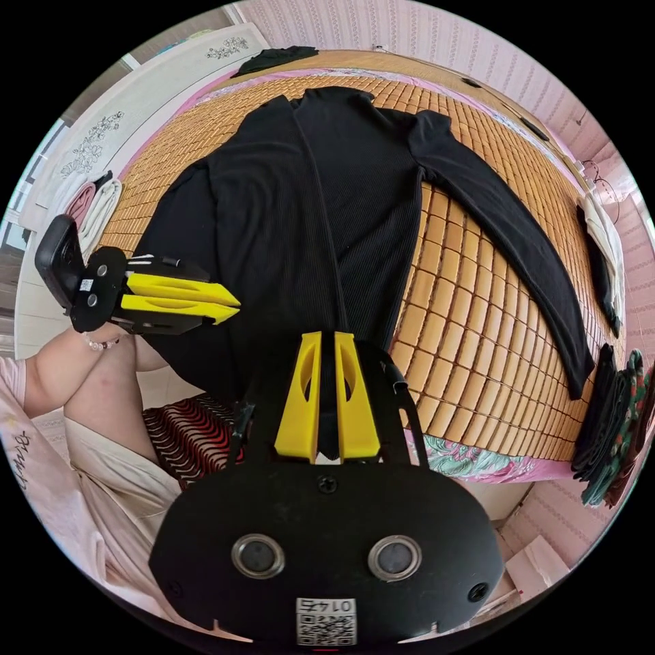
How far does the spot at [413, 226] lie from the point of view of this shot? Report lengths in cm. 16.7 centimetres.
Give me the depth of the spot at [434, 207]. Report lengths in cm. 17.6 centimetres.
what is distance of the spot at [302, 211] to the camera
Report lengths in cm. 18.5 centimetres.
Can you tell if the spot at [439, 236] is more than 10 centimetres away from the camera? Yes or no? Yes.
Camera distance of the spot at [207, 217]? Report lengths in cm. 19.8 centimetres.
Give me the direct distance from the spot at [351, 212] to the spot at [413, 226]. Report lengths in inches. 2.7 inches.
